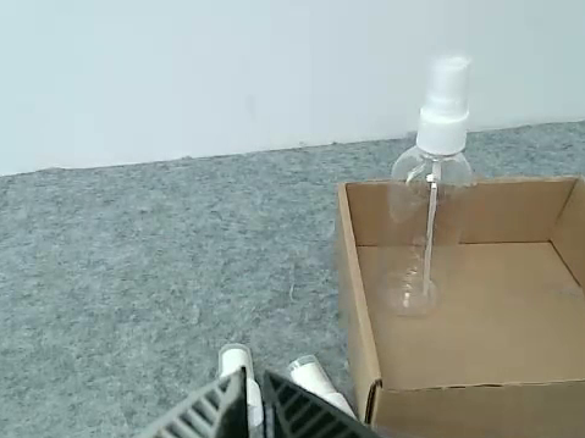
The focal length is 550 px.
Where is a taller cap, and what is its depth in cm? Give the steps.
Location: (446, 106)
Endpoints: (424, 102), (466, 107)
Apparent size = sqrt((466 - 424)**2 + (107 - 102)**2) = 42 px
Physical size ~ 2.3 cm
Distance = focal length * physical size / apparent size = 550 * 2.3 / 42 = 30.1 cm
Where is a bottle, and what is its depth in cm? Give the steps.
Location: (432, 173)
Endpoints: (391, 176), (465, 193)
Apparent size = sqrt((465 - 391)**2 + (193 - 176)**2) = 76 px
Physical size ~ 4.6 cm
Distance = focal length * physical size / apparent size = 550 * 4.6 / 76 = 33.3 cm
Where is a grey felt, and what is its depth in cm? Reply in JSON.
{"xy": [82, 294], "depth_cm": 41.9}
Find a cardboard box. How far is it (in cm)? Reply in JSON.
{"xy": [557, 337], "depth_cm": 38.8}
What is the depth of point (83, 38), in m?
0.490
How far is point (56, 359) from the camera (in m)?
0.376
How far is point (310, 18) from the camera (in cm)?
50.6
